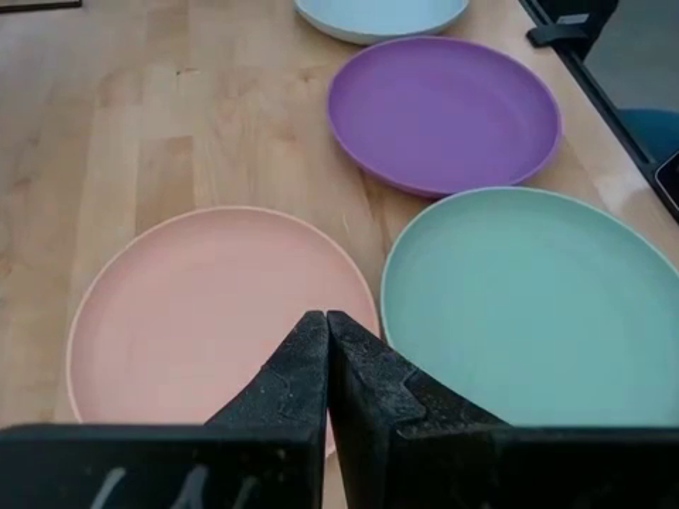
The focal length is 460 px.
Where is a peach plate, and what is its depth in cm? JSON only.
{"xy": [200, 311], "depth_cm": 32.3}
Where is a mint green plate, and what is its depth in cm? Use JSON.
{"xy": [552, 311], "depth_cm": 31.3}
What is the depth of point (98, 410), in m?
0.286
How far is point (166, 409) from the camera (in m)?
0.288
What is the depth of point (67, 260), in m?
0.351
